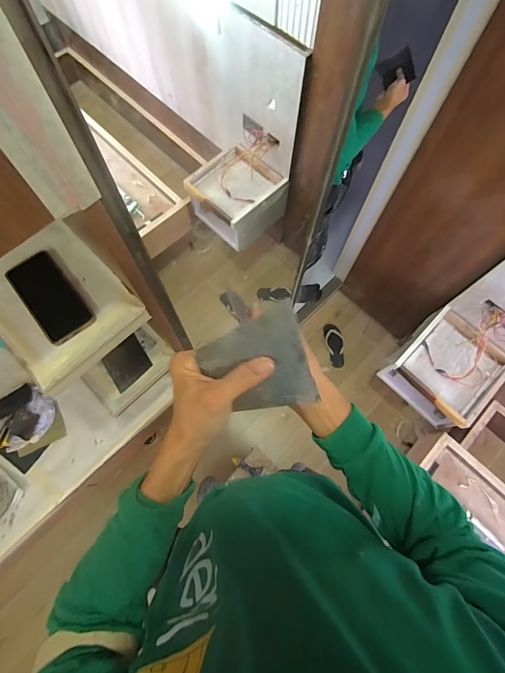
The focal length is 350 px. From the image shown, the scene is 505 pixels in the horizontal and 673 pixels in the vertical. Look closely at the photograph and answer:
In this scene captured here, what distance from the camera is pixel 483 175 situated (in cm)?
102.4

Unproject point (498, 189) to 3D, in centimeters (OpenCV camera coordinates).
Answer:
(71.7, -42.9, 101.4)

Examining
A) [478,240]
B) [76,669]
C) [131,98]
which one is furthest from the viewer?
[131,98]

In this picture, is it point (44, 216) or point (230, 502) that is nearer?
point (44, 216)

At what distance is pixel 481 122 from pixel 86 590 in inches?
50.39

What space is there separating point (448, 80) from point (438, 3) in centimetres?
43.9

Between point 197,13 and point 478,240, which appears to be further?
point 197,13

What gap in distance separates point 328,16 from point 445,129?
48.7 cm

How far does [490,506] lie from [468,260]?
3.153 feet

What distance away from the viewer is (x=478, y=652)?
208 mm

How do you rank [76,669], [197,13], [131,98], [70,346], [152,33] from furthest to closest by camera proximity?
1. [131,98]
2. [152,33]
3. [197,13]
4. [70,346]
5. [76,669]

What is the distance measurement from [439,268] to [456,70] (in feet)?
2.253

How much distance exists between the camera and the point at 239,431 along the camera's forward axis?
69.41 inches

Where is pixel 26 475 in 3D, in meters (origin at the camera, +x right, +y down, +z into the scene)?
(-0.631, 0.387, 0.969)

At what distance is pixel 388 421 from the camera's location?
181.1 cm

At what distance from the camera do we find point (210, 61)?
147.9 centimetres

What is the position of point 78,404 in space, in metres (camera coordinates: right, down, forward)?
(-0.508, 0.198, 1.018)

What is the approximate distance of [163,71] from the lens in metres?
1.820

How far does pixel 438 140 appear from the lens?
106.4cm

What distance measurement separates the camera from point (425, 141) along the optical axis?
110.1 cm

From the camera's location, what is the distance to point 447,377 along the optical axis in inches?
53.79

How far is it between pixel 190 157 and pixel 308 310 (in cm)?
125.6

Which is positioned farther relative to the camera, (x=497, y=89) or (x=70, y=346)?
(x=497, y=89)
